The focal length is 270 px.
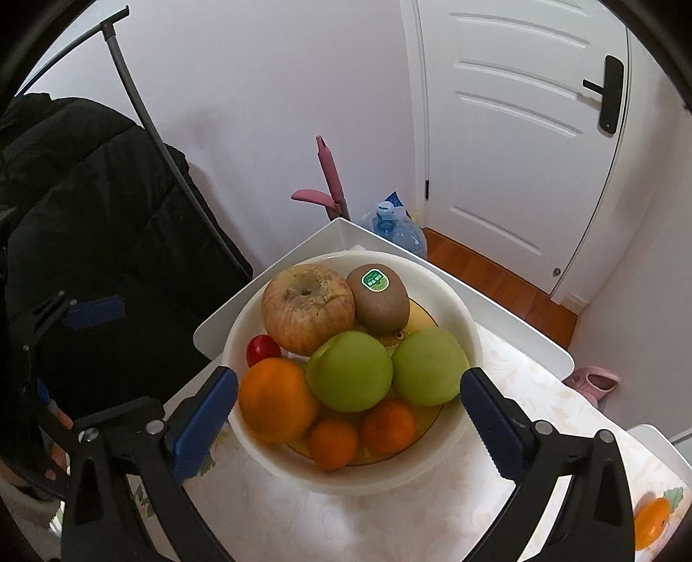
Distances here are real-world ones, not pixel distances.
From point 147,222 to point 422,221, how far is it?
1.28 meters

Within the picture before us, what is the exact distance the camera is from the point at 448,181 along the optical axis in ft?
3.50

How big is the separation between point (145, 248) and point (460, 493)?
0.52 metres

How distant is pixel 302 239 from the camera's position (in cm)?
88.4

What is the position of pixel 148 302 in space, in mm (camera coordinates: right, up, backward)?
(-313, -13, -334)

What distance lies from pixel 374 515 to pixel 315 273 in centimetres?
18.6

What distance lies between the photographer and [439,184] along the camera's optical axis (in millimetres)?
1111

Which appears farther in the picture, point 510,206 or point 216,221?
point 510,206

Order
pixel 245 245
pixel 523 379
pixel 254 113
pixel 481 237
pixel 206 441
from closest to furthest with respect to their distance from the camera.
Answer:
1. pixel 206 441
2. pixel 523 379
3. pixel 254 113
4. pixel 245 245
5. pixel 481 237

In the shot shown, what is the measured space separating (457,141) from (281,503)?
1.18 m

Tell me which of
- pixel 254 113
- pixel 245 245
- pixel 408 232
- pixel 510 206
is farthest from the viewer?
pixel 510 206

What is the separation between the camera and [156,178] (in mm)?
354

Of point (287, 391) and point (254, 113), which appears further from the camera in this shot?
point (254, 113)

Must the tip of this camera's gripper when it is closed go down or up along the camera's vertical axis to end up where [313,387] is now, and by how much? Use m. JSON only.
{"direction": "down", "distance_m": 0.020}

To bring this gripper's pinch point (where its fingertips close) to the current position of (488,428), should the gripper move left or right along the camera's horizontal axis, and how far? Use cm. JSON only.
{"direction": "right", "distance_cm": 5.1}

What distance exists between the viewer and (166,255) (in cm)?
38.6

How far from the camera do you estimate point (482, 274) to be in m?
1.15

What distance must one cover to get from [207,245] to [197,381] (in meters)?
0.32

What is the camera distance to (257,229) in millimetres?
734

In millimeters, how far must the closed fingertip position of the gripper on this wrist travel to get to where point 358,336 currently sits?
30

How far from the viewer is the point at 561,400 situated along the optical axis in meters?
0.15

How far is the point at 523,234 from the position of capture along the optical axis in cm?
94.1

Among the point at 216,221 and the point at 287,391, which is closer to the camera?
the point at 287,391

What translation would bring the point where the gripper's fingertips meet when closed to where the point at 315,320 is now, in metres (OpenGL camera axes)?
(-0.021, 0.020, -0.042)

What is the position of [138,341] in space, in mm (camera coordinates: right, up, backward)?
(-297, -66, -288)

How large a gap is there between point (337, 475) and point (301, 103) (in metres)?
0.80

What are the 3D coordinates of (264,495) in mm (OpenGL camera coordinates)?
(-64, -157, -157)
